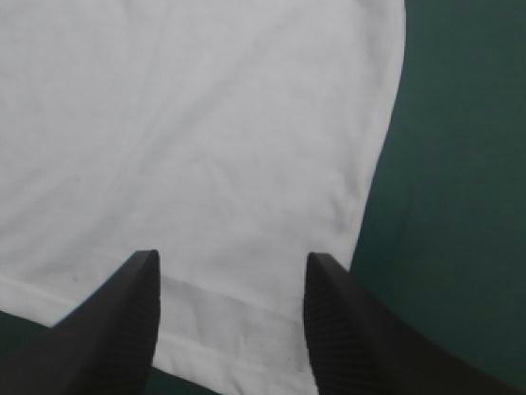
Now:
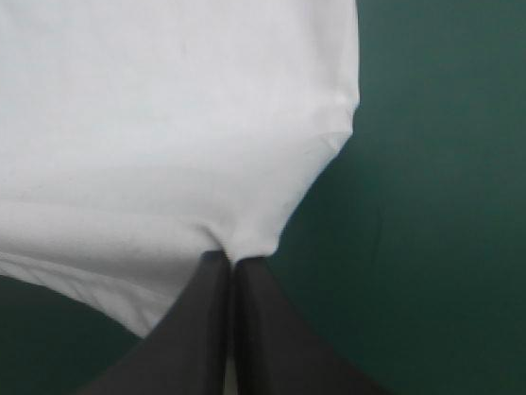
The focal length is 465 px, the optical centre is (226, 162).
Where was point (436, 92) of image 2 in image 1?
[472, 87]
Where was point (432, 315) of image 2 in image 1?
[451, 299]
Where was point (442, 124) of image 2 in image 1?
[475, 117]
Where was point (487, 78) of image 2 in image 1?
[519, 80]
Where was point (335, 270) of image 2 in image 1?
[361, 244]
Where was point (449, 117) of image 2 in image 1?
[481, 111]
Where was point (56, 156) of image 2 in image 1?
[126, 107]
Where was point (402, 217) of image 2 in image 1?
[430, 200]
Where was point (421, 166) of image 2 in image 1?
[452, 154]
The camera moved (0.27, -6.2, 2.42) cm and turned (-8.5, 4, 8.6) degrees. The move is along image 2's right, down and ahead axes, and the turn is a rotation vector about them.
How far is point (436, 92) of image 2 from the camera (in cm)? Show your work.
Match in image 1: (472, 87)
Lens distortion: small
Without the rotation = (472, 87) rotated by (8.5, -4, -8.6) degrees = (422, -17)
Shift in y = -17 - 92 = -109 px
Pixels from centre = -17 - 162 = -179 px
Depth = (focal length * move down - pixels from centre * move ahead) / shift = (465 * (-6.2) - (-179) * 2.42) / (-109) = (-2883 - (-433.18)) / (-109) = -2449.82 / (-109) = 22.5 cm
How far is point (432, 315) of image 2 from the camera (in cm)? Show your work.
Match in image 1: (451, 299)
Lens distortion: small
Without the rotation = (451, 299) rotated by (8.5, -4, -8.6) degrees = (419, 193)
Shift in y = 193 - 315 = -122 px
Pixels from centre = 193 - 162 = 31 px
Depth = (focal length * move down - pixels from centre * move ahead) / shift = (465 * (-6.2) - 31 * 2.42) / (-122) = (-2883 - 75.02) / (-122) = -2958.02 / (-122) = 24.2 cm
